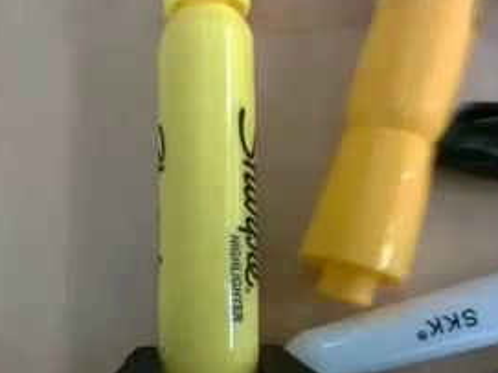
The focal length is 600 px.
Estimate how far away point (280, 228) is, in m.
0.102
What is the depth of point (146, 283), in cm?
10.4
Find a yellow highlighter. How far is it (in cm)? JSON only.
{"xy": [206, 247], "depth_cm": 9.2}
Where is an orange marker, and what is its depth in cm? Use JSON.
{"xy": [390, 125], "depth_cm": 8.9}
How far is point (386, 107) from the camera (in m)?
0.089
